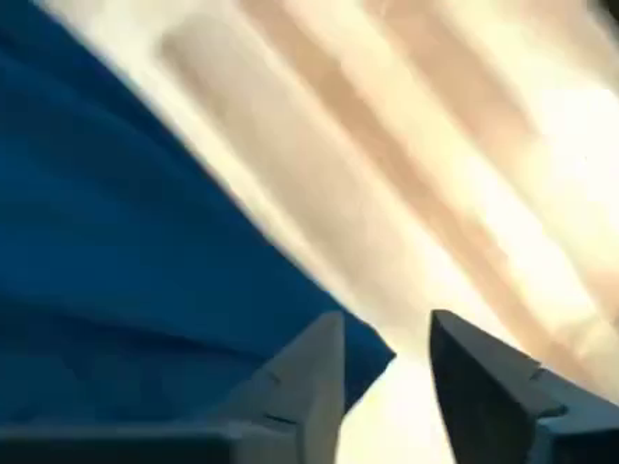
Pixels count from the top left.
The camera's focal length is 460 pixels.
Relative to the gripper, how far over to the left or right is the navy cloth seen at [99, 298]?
To line the gripper up with the navy cloth seen at [99, 298], it needs to move 10.5cm to the left.
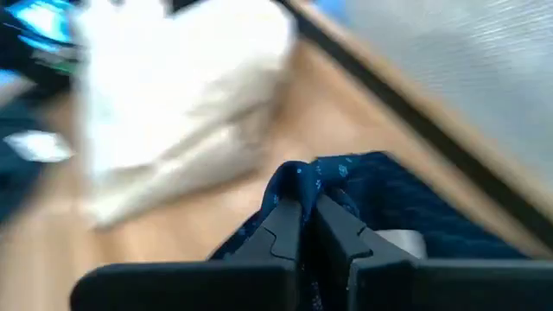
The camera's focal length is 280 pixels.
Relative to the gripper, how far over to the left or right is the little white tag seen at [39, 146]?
To line the gripper up with the little white tag seen at [39, 146], it needs to move 34.7cm to the left.
